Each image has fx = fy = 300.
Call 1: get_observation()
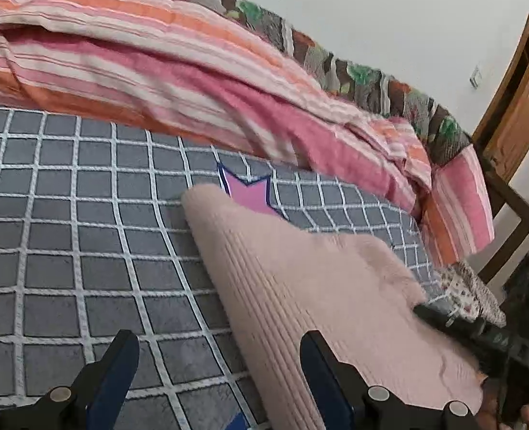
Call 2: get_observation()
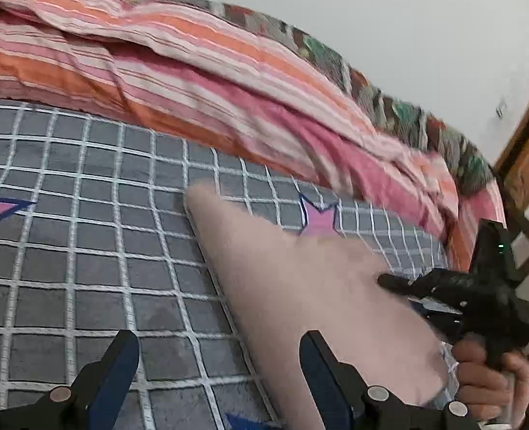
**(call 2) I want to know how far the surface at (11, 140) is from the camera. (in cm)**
23.0

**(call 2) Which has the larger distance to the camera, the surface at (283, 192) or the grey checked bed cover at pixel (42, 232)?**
surface at (283, 192)

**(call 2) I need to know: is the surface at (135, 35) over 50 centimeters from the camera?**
nope

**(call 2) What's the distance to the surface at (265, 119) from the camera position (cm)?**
42.5

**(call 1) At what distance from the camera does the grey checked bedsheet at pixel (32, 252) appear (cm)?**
16.4

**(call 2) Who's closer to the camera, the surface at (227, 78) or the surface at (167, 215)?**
surface at (167, 215)

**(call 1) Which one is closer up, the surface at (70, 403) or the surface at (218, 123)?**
surface at (70, 403)

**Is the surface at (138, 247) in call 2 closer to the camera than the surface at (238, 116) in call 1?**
yep

